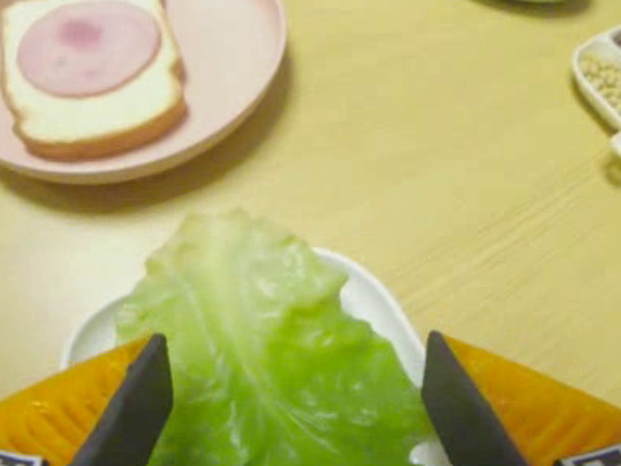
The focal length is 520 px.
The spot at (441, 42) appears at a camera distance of 13 in.
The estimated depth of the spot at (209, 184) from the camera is 10 in.
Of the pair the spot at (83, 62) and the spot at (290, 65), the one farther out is the spot at (290, 65).
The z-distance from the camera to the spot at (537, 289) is 10 in.
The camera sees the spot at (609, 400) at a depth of 9 in.
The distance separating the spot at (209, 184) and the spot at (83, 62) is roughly 4 in.
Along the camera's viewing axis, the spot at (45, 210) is 9 in out.
